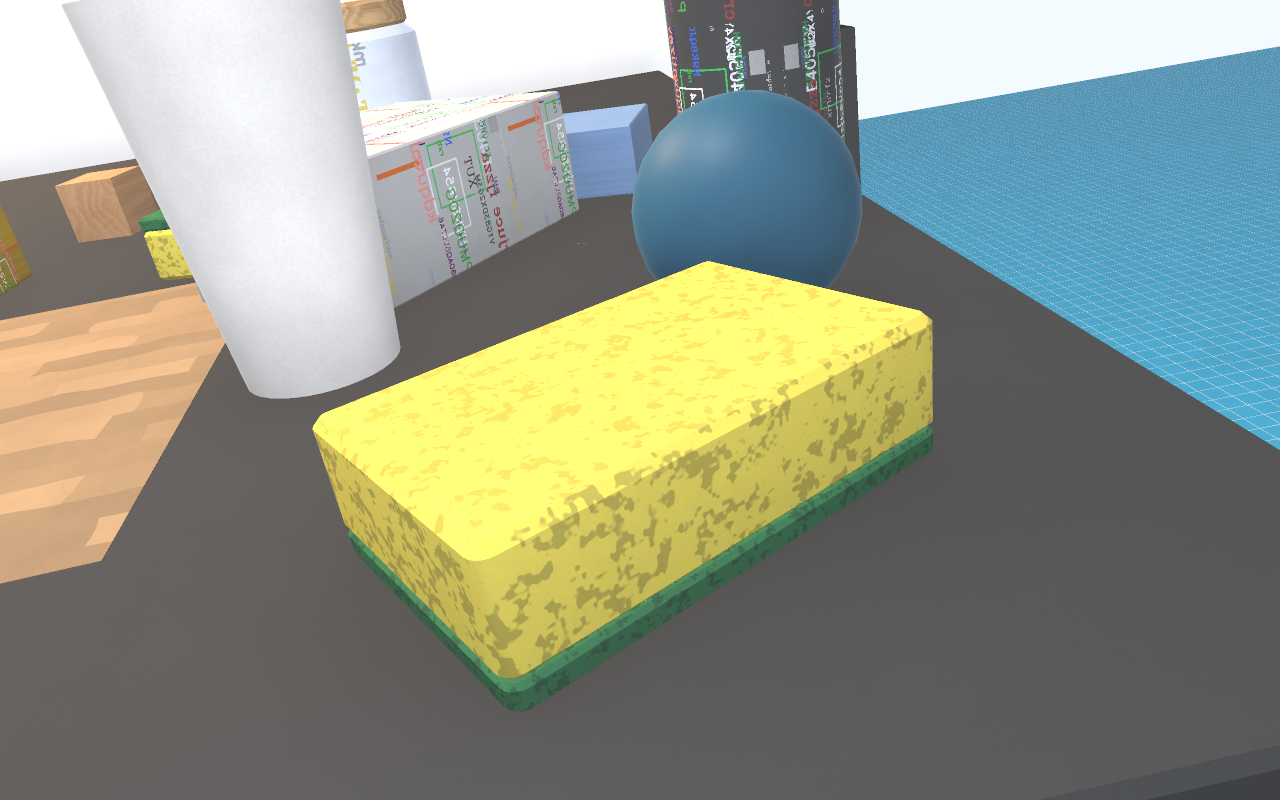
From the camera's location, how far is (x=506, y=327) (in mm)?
308

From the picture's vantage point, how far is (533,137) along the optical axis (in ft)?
1.310

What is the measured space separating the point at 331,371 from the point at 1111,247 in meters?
2.800

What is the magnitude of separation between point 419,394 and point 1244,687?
148 millimetres

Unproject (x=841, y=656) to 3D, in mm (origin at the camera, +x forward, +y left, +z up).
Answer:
(149, -33, -41)

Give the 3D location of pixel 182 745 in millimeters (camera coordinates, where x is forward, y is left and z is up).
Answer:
(153, 76, -57)

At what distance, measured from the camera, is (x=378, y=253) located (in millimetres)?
283

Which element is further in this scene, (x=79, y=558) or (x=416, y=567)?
(x=79, y=558)

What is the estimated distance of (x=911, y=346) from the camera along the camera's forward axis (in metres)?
0.184

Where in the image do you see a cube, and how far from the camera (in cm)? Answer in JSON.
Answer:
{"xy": [106, 203], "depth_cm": 52.6}

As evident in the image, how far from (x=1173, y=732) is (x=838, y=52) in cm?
28.2

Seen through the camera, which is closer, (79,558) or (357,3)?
(79,558)

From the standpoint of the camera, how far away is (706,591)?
0.544 feet

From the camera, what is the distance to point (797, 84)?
0.336 m

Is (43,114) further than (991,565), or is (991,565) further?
(43,114)

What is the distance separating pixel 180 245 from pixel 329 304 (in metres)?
0.044

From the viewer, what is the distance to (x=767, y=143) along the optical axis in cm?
24.0

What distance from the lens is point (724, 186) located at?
239 mm
